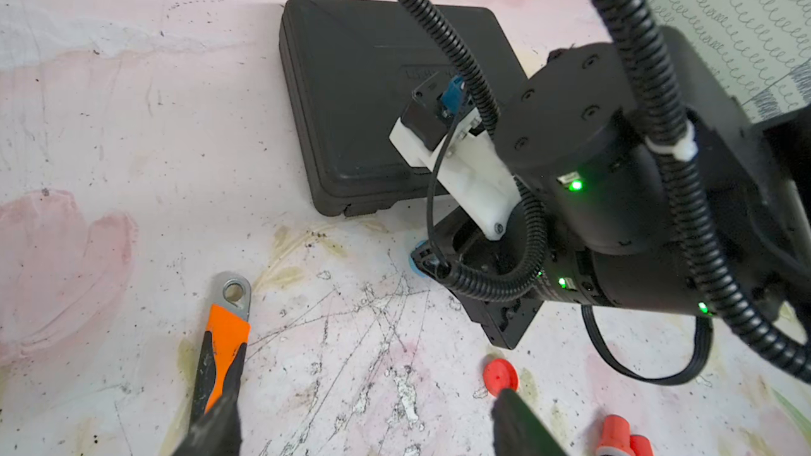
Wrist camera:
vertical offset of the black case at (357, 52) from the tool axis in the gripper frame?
1.1 centimeters up
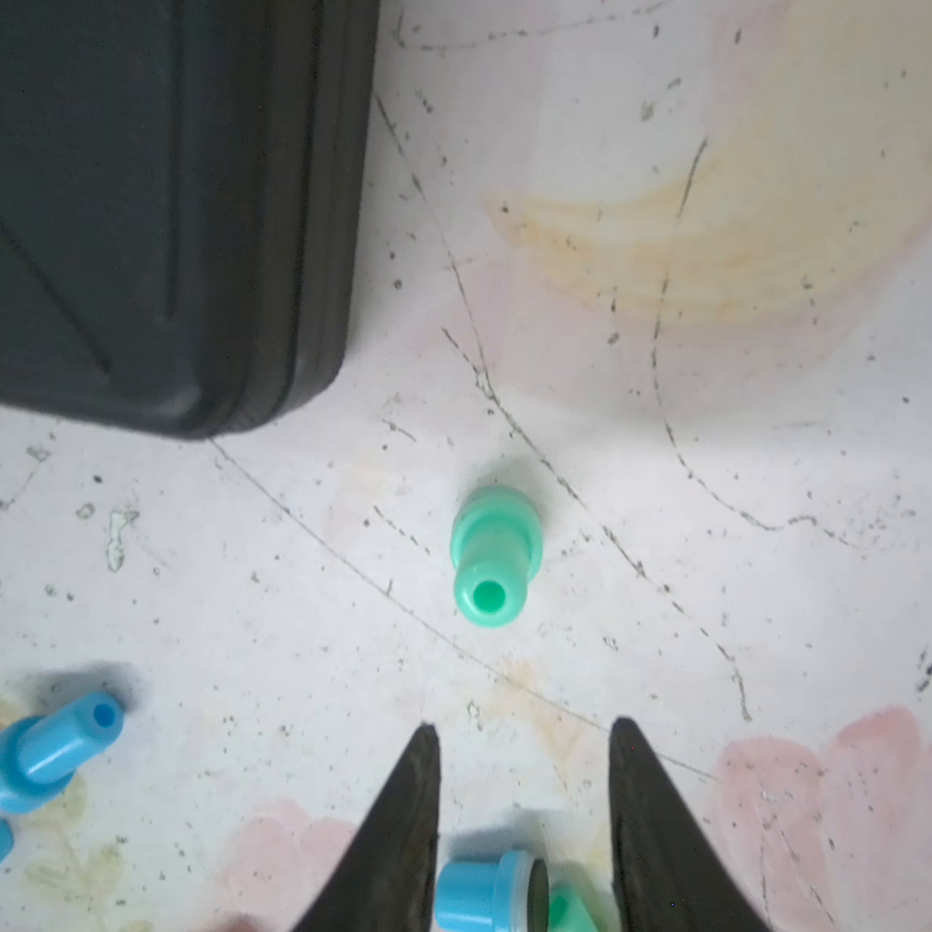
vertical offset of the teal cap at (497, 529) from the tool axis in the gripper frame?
1.1 centimeters up
